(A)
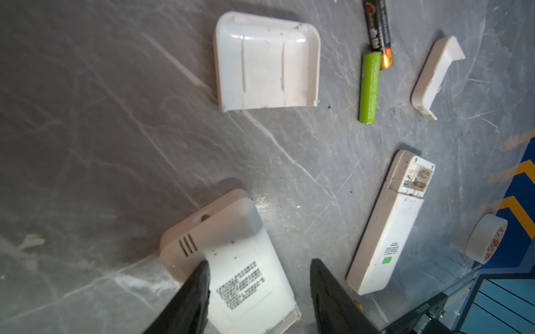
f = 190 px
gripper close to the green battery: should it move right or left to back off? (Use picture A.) left
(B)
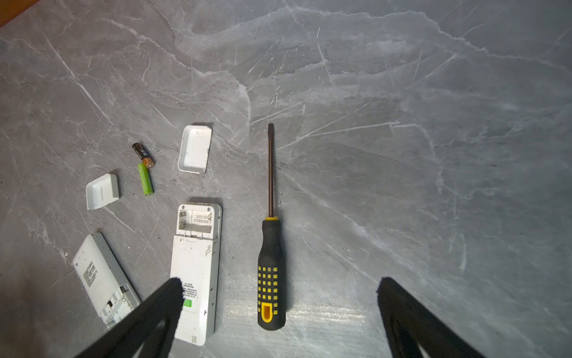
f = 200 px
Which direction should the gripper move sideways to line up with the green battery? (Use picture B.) left
